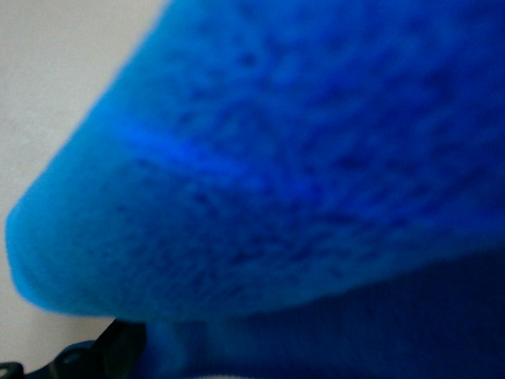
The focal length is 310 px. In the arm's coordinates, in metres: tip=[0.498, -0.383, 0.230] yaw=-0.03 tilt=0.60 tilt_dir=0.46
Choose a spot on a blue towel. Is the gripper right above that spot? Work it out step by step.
Blue towel: pixel (278, 193)
Going straight down, the gripper lands at: (235, 308)
Gap right in the image: about -0.027 m, after correcting for the viewing angle (in raw pixels, the point is right of the landing spot)
Gap up in the image: about 0.047 m
Image right, in the arm's axes = (cos(yaw), sin(yaw)) = (cos(-0.03), sin(-0.03)) = (1.000, -0.030)
Image up, in the arm's axes = (-sin(yaw), cos(yaw)) = (0.030, 1.000)
Move = gap right * image right + gap up * image up = -0.027 * (1.000, -0.030) + 0.047 * (0.030, 1.000) = (-0.026, 0.048) m
New position = tip + move = (0.498, -0.383) + (-0.026, 0.048) = (0.472, -0.335) m
Length of the move = sqrt((-0.026)^2 + 0.048^2) = 0.055 m
Lined up (within 0.02 m)? 0.055 >= 0.02, so no
